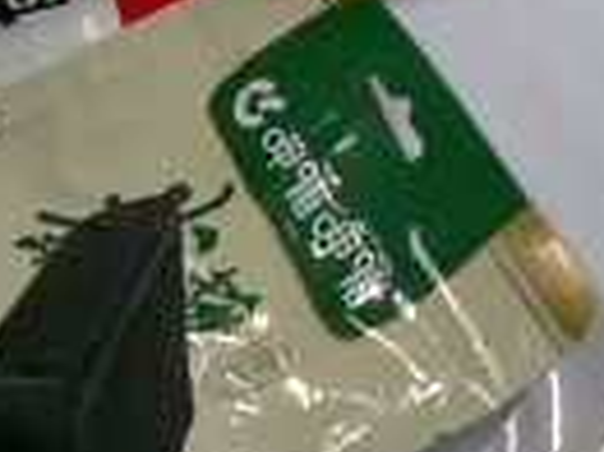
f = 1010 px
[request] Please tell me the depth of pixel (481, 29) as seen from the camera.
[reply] about 241 millimeters
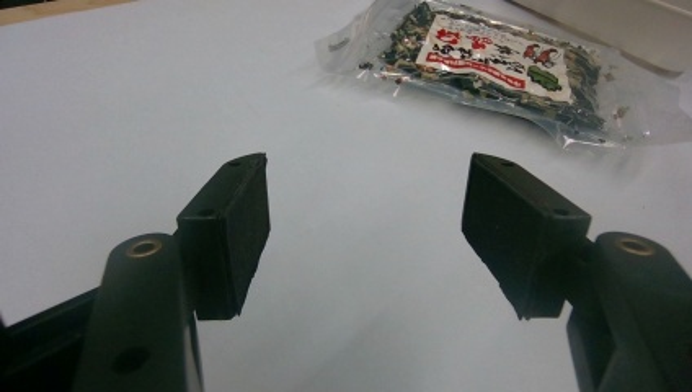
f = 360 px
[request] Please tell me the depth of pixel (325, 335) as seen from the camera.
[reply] about 151 millimeters
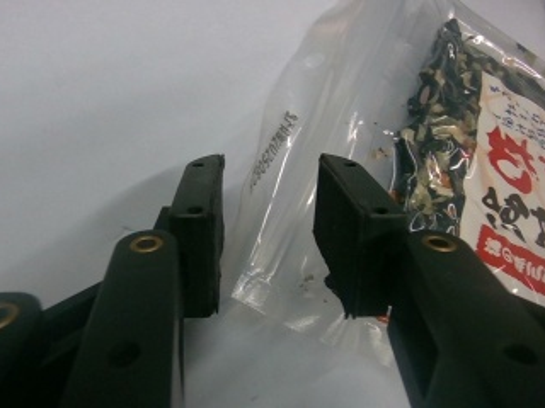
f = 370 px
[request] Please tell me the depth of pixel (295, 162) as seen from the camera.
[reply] about 121 millimeters
